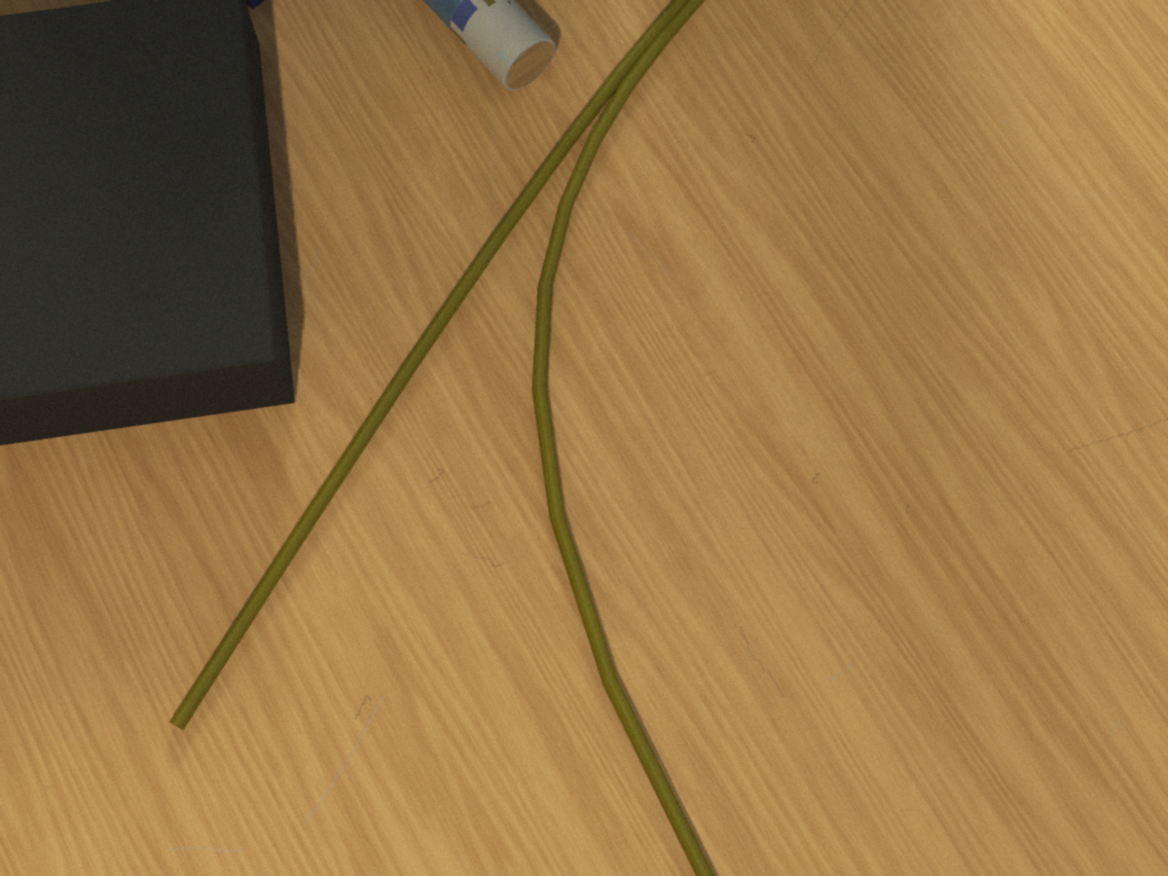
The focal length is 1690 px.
The spot at column 628, row 54 is at a depth of 54 centimetres.
The range from the camera to the spot at column 246, row 184 is 49 centimetres.
The spot at column 213, row 336 sits 47 centimetres from the camera.
Judging by eye, the spot at column 128, row 353 is 47 centimetres from the camera.
Relative to the camera, the spot at column 813, row 784 sits at a depth of 46 centimetres.
The real-world distance between the spot at column 628, row 54 and the spot at column 783, row 552 is approximately 17 centimetres.
Measured from the camera, the spot at column 783, row 552 is 48 centimetres away.
